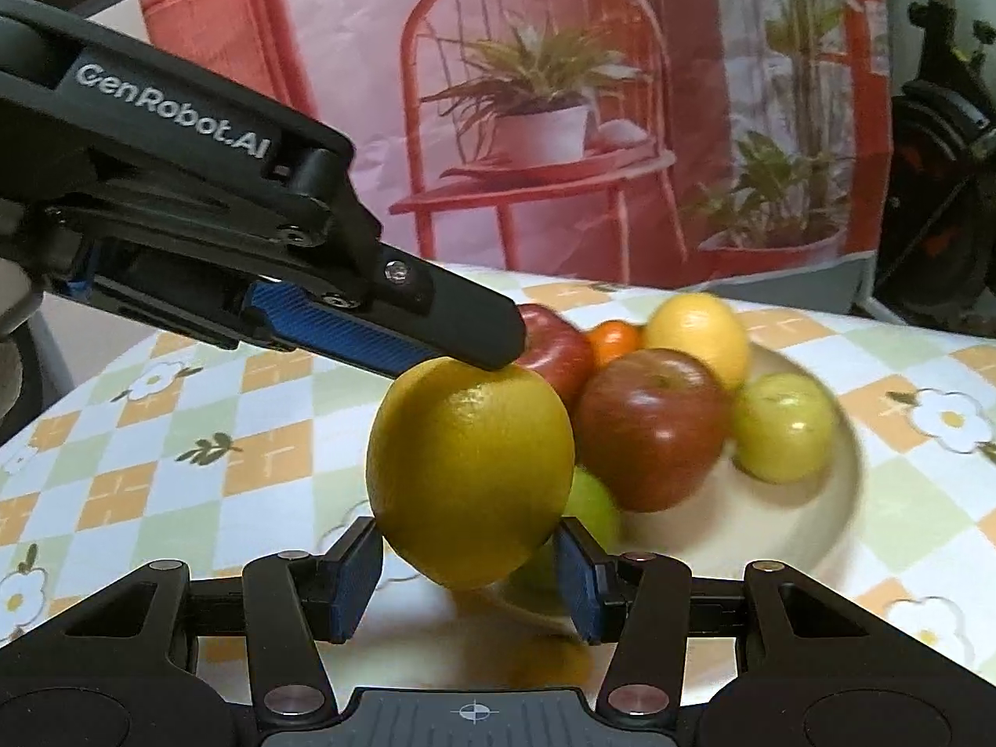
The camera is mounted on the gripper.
If you had to point to where the beige plate at column 736, row 520 isn't, would you point left or right of centre?
Left

One statement says the beige plate at column 736, row 520 is right of the image centre; another says it is left. Which should be rejected, the second or the first?
The second

